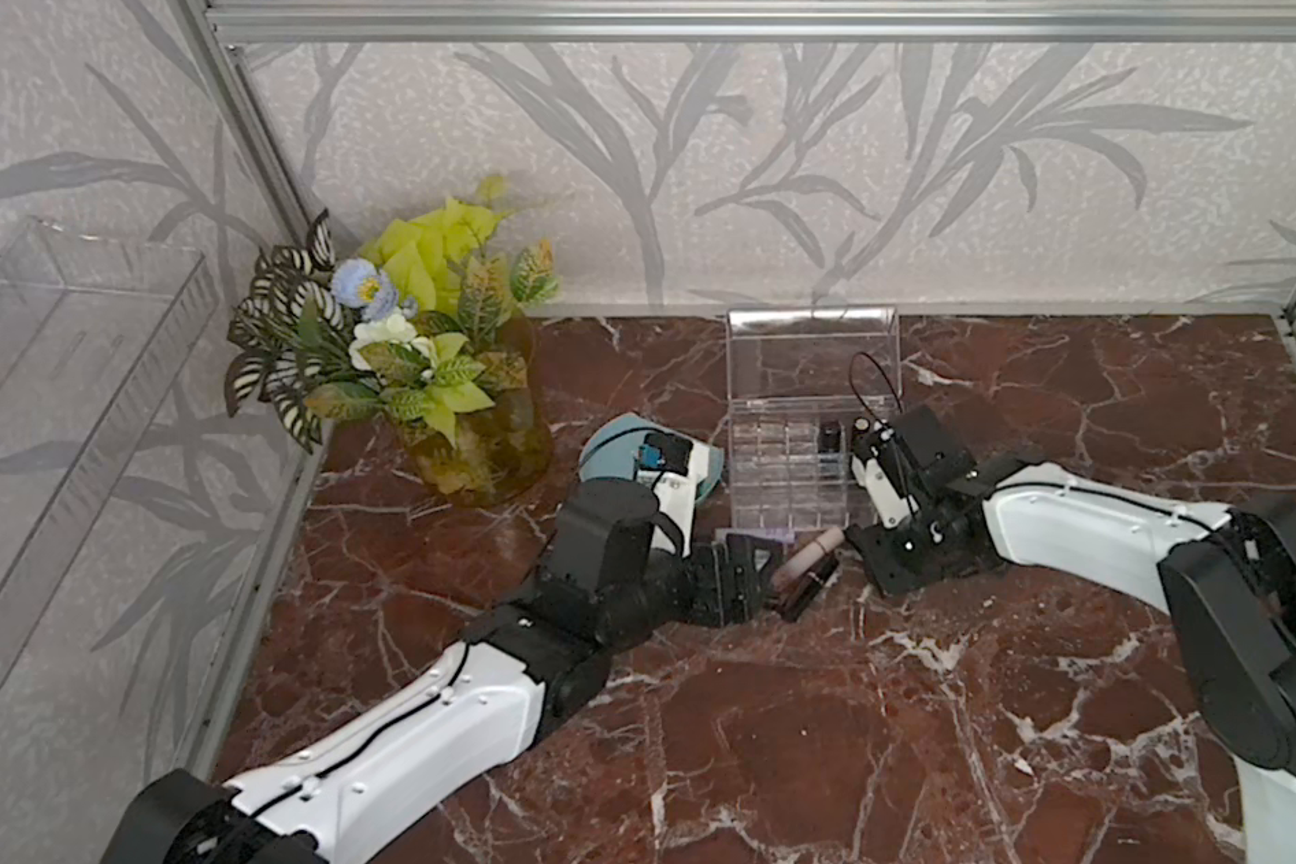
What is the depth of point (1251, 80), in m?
1.044
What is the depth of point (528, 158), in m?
1.106
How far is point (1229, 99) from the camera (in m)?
1.061
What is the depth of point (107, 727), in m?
0.855
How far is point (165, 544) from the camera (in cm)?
93.3
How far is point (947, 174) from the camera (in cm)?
113.6
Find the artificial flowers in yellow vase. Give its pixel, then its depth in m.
(419, 326), 0.903 m
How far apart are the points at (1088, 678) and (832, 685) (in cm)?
23.7
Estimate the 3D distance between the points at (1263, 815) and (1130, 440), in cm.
56.5
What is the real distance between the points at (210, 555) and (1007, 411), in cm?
85.1
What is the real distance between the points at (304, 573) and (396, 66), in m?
0.518
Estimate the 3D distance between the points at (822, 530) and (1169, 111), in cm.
57.4
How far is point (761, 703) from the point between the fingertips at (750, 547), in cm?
16.4
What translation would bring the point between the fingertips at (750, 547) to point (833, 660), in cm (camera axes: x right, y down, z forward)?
7.6, 12.0, 8.8
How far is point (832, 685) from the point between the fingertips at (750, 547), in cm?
17.4
